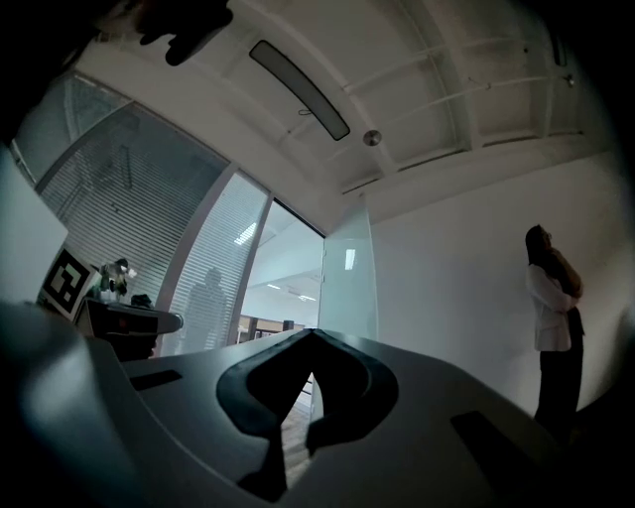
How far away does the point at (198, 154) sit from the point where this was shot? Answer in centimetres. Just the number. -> 88.7
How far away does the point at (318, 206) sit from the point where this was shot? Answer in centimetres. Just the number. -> 201.4
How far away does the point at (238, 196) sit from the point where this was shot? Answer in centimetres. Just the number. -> 113.0
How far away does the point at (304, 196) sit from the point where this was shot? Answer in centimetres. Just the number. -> 180.1
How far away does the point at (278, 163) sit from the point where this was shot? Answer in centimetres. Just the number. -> 158.9
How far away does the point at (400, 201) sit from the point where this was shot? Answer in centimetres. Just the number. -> 188.5
